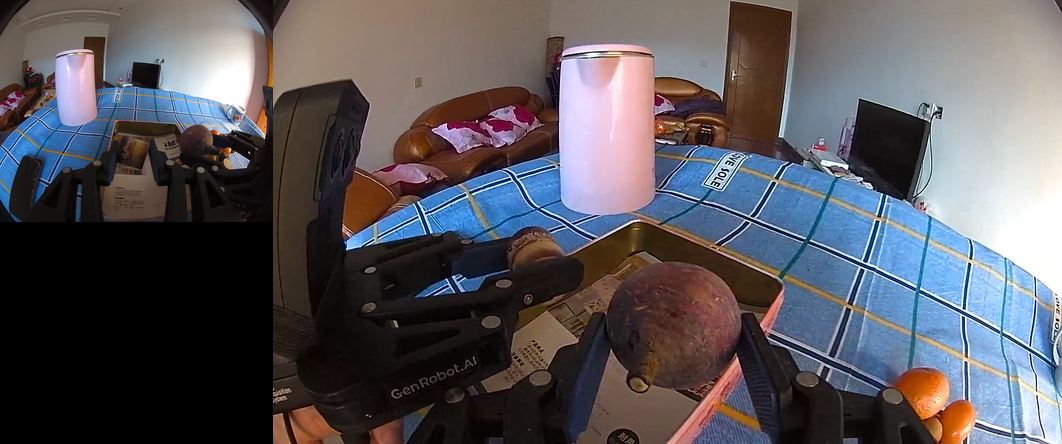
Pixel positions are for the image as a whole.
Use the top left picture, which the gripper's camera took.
* **the tin at (145,124) z distance from camera (centimeters):** 24.5
* **point (97,123) range from camera (centimeters):** 30.2
* **point (162,55) depth (centimeters):** 154.3
* **real distance point (191,156) to point (162,55) (centimeters):** 187.3
* **real distance point (107,114) to the tin at (145,124) (centimeters):** 16.3
